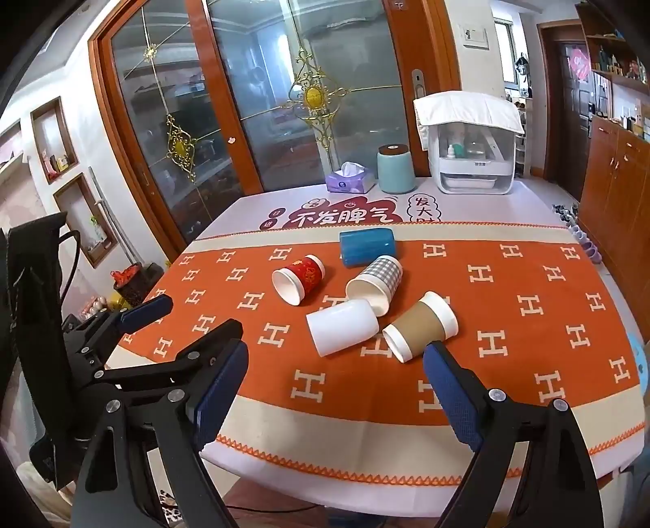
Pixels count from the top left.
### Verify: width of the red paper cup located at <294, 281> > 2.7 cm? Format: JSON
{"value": true}

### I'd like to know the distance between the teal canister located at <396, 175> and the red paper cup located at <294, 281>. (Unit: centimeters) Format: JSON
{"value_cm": 47}

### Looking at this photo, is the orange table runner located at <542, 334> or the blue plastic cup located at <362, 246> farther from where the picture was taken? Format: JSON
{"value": "blue plastic cup"}

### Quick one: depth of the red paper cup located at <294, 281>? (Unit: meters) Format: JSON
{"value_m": 0.41}

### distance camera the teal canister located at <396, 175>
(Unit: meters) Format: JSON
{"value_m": 0.67}

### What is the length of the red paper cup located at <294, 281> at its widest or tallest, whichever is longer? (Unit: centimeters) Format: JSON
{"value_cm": 10}

